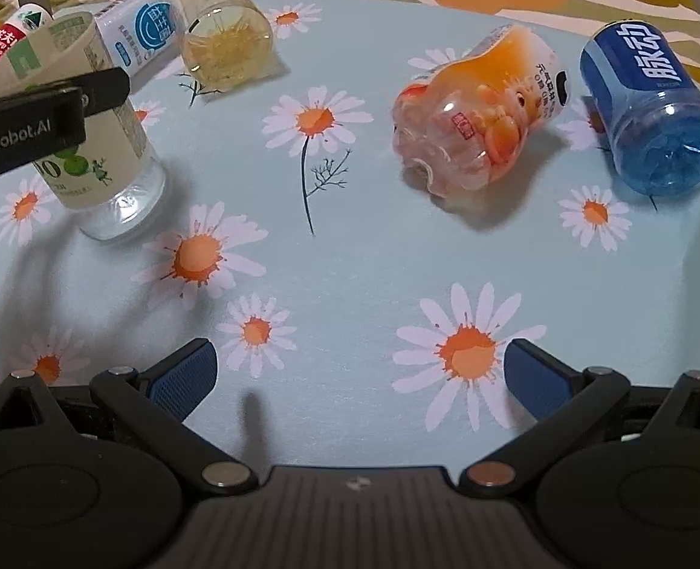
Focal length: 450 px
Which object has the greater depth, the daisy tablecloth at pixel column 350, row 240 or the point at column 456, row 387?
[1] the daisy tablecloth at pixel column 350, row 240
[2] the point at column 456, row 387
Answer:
1
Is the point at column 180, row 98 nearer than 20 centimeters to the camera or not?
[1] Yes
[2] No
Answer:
2
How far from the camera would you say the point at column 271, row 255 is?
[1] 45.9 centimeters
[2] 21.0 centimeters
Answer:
2
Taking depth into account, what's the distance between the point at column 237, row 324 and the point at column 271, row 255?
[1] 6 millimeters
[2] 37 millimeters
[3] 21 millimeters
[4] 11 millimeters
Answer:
2
